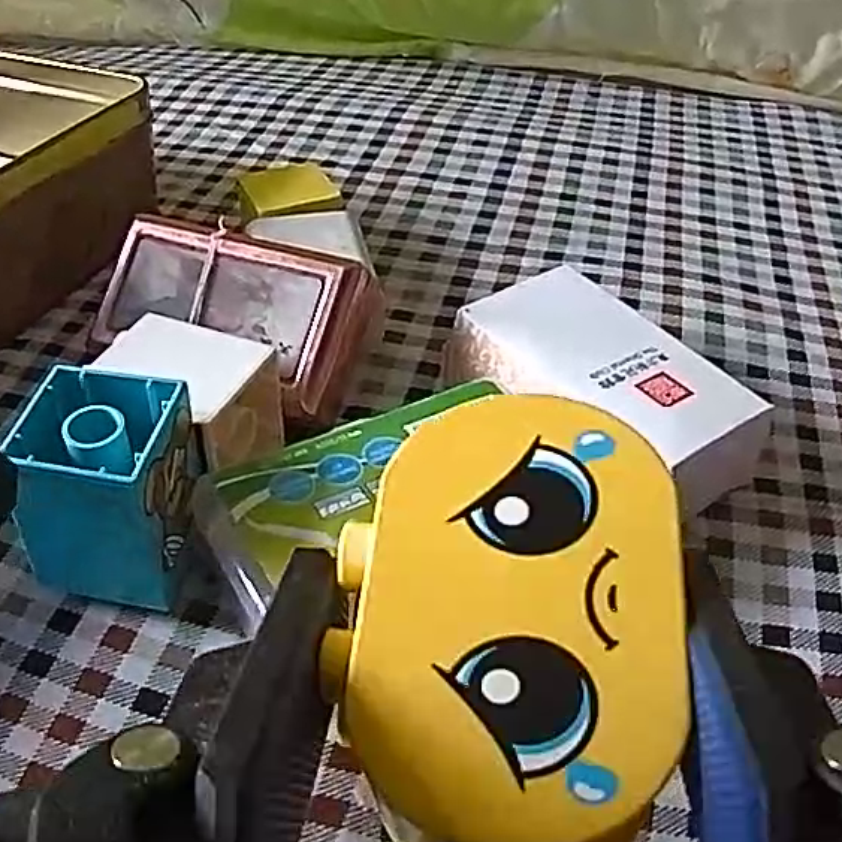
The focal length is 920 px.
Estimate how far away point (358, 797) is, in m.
0.151
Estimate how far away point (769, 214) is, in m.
0.356
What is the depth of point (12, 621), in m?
0.173
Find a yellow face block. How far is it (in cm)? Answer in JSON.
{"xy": [519, 646], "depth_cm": 9.8}
